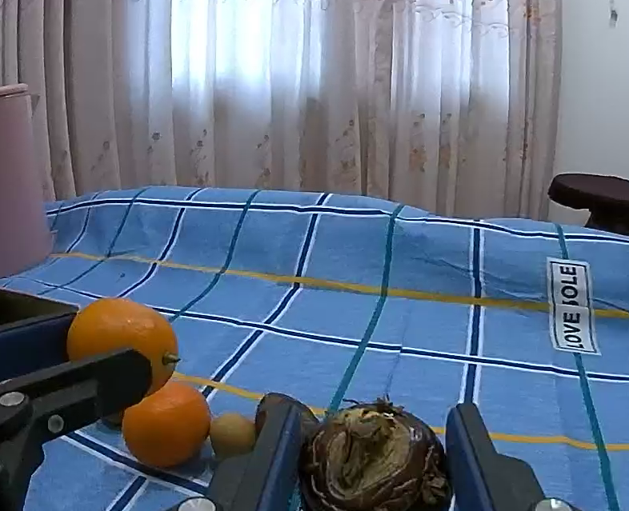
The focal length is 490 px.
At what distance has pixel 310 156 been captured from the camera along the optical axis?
5.009ft

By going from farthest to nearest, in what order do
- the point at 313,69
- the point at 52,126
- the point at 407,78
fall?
1. the point at 407,78
2. the point at 313,69
3. the point at 52,126

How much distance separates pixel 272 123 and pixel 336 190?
29.6 cm

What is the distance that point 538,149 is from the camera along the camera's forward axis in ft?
7.25

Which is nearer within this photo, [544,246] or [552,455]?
[552,455]

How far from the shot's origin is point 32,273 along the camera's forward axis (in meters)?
0.49

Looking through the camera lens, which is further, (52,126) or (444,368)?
(52,126)

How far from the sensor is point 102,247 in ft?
1.75

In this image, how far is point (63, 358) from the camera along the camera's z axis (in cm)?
16.1

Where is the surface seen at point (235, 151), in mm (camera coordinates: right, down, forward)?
(-229, -299, 1382)

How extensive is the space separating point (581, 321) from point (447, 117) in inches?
64.15

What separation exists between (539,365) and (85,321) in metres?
0.28

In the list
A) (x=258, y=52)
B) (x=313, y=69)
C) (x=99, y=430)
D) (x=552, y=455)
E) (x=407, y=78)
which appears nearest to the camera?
(x=552, y=455)

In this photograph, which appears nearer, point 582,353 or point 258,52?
point 582,353

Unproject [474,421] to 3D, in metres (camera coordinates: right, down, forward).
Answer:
(0.036, 0.038, 0.103)

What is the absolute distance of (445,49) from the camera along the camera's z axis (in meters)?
1.73

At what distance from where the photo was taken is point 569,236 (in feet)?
1.28

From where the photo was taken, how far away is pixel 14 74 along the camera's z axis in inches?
35.62

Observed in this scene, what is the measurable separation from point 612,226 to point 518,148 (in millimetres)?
597

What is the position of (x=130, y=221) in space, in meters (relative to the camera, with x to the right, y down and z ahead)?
(-0.212, -0.041, 0.538)

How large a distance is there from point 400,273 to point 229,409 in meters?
0.20

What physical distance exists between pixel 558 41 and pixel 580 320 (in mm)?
2304

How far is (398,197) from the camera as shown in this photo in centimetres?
173.0
